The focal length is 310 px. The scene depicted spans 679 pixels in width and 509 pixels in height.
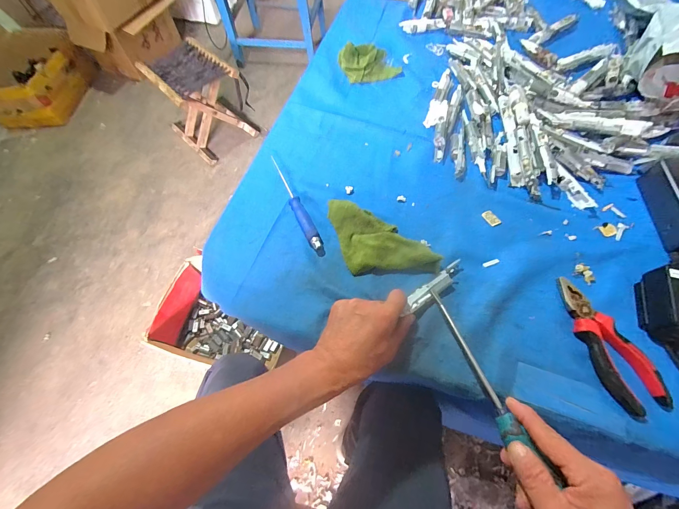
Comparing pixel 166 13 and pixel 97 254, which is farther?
pixel 166 13

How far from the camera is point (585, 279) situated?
404mm

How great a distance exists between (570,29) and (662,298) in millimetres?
638

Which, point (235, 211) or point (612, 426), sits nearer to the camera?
point (612, 426)

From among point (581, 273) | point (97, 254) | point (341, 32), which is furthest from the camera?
point (97, 254)

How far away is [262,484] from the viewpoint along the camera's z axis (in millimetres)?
441

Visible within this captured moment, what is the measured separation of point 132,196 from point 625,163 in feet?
5.076

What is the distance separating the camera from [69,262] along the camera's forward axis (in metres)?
1.150

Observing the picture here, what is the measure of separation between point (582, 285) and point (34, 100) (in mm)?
2191

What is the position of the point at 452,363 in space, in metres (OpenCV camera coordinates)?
(0.133, 0.127, 0.363)

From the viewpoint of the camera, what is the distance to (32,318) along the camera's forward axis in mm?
1033

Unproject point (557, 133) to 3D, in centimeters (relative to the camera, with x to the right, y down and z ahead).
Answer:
(34.1, -18.9, 48.6)

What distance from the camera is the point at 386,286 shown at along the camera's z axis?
409 millimetres

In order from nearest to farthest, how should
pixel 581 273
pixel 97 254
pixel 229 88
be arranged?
pixel 581 273 < pixel 97 254 < pixel 229 88

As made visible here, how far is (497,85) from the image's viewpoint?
1.802 feet

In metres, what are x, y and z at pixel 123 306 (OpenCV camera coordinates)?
(-0.749, 0.182, 1.078)

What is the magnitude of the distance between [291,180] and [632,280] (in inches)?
18.95

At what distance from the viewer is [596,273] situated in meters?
0.404

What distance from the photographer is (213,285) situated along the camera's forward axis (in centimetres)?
41.3

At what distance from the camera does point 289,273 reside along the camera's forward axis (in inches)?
16.67

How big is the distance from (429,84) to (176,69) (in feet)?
3.523

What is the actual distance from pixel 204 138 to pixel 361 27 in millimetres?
926

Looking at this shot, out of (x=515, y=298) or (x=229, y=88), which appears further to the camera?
(x=229, y=88)
